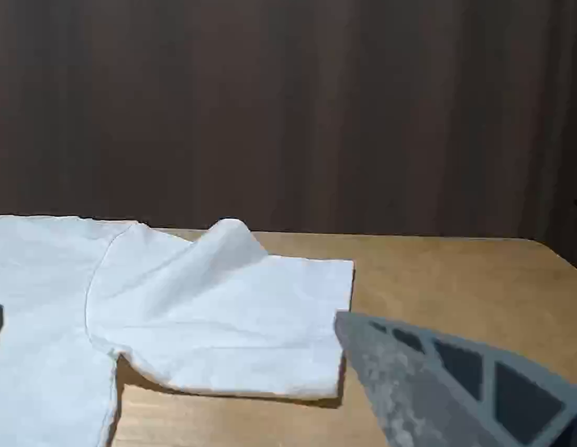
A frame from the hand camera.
[INFO] the point at <368, 224> depth: 1.110 m
[INFO] the point at <483, 185> range from camera: 1.103 m
[INFO] range to the point at <401, 83>: 1.007 m
